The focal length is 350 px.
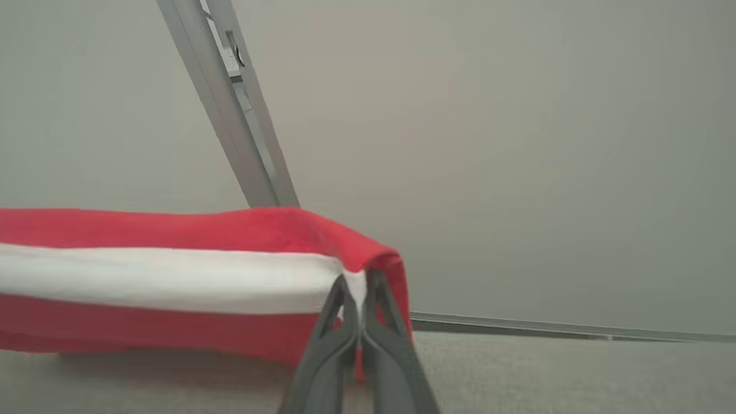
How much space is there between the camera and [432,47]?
1.152 ft

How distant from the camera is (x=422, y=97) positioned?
0.380 metres

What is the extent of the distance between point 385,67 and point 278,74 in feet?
0.386

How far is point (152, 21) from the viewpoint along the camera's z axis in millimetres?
390

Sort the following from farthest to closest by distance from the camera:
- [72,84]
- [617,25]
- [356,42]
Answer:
[72,84] > [356,42] > [617,25]

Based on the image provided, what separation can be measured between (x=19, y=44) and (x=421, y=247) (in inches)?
23.12

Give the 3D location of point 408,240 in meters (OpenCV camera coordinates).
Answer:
(0.055, 0.047, 0.497)

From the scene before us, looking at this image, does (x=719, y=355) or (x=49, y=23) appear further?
(x=49, y=23)

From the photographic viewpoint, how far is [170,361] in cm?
20.2

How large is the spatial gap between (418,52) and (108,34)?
0.351 meters

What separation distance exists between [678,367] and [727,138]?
285 mm

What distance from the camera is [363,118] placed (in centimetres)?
41.0

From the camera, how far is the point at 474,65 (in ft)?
1.149

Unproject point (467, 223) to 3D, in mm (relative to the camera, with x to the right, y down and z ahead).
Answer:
(124, 22, 455)

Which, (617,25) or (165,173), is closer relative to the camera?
(617,25)

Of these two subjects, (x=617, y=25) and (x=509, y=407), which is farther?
(x=617, y=25)

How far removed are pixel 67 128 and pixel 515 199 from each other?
0.626 m

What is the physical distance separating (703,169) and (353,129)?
1.150 feet

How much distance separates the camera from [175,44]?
0.399 meters

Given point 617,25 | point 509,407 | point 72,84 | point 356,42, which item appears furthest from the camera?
point 72,84

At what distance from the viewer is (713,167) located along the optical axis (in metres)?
0.343

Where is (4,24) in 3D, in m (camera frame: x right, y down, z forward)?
(-0.454, -0.230, 0.432)

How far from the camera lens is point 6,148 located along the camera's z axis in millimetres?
571
